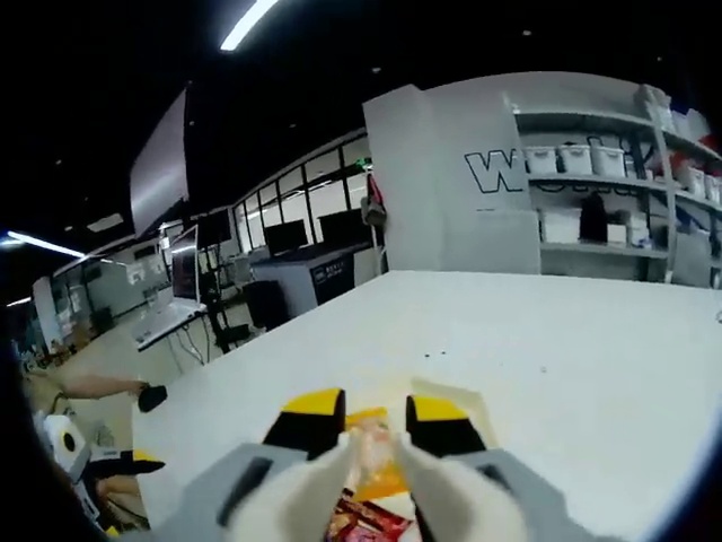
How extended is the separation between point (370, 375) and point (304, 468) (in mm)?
392

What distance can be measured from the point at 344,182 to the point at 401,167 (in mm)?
1528

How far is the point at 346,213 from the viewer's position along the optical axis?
341.7 cm

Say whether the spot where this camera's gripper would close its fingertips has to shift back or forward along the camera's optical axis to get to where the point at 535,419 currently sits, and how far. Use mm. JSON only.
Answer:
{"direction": "forward", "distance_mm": 105}

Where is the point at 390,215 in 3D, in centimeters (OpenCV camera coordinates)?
(19.9, -81.3, 262.7)

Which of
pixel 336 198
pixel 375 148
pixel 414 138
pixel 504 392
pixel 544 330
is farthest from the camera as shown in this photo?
pixel 336 198

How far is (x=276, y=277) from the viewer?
2.460 metres

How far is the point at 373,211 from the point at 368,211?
0.223ft

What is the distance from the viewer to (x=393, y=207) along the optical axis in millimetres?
2579

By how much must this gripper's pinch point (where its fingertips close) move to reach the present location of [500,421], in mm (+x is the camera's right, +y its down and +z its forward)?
(164, 132, 126)

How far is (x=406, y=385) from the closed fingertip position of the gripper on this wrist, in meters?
0.238

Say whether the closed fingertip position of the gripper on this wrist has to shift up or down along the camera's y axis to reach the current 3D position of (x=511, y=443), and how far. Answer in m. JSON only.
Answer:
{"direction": "down", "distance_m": 0.143}

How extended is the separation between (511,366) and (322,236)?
3901mm

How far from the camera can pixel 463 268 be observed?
1003 mm

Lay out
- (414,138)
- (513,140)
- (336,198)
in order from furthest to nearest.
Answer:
(336,198), (414,138), (513,140)

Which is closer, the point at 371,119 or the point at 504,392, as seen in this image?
the point at 504,392

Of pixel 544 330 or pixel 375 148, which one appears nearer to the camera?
pixel 544 330

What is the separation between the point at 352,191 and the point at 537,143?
9.258 ft

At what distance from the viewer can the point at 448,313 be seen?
2.033 ft

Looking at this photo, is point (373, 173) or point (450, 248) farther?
point (373, 173)

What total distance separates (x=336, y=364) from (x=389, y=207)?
2.394 meters

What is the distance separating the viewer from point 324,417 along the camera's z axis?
2.97 inches

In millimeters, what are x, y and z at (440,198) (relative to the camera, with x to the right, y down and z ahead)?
(735, -965, 2404)

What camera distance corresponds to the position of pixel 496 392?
309 mm

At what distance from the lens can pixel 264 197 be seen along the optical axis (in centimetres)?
479.7

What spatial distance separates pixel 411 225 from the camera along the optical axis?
2.545 m

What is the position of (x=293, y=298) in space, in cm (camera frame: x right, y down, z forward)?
(-84.3, 13.2, 241.4)
